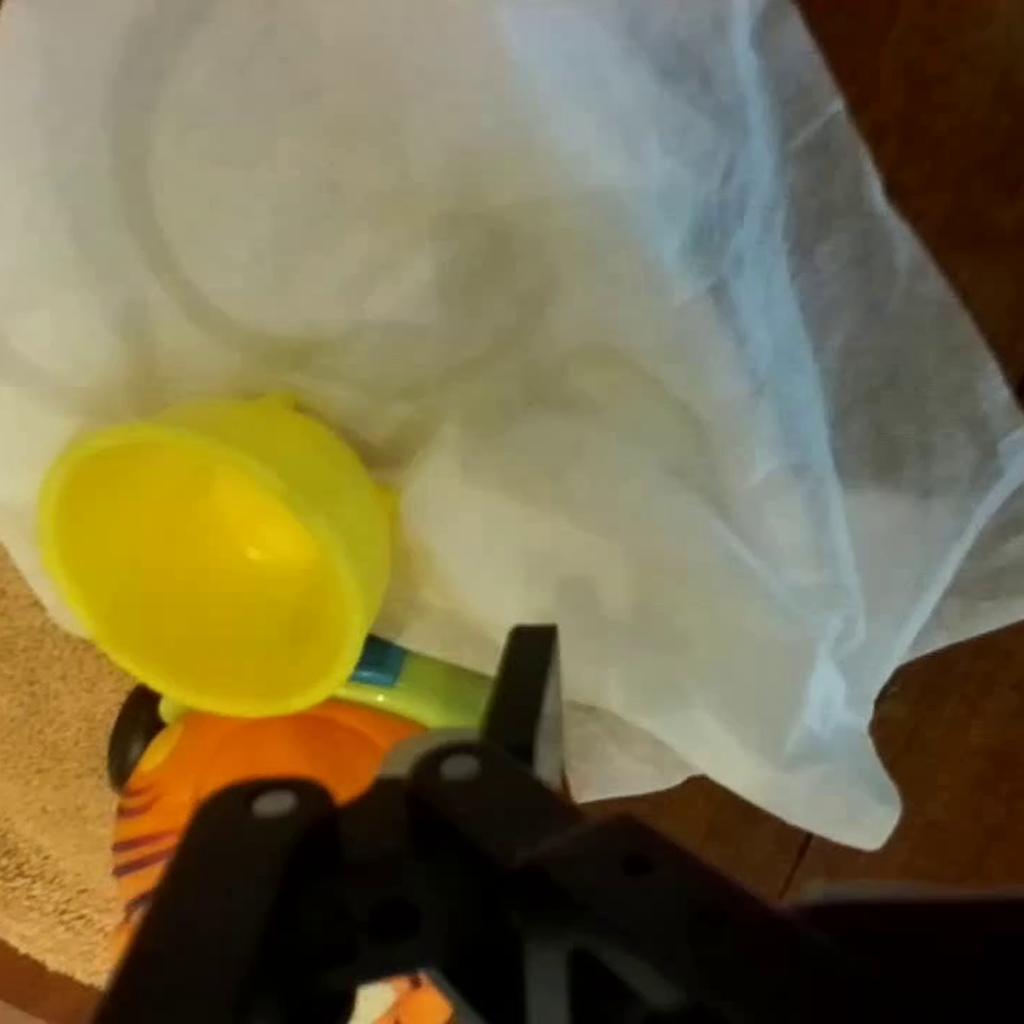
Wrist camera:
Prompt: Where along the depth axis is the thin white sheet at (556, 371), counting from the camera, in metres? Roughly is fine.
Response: The thin white sheet sits about 0.18 m away.

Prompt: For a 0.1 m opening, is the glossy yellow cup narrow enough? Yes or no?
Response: Yes

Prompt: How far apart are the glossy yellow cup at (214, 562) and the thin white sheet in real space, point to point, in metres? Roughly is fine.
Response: Around 0.08 m.

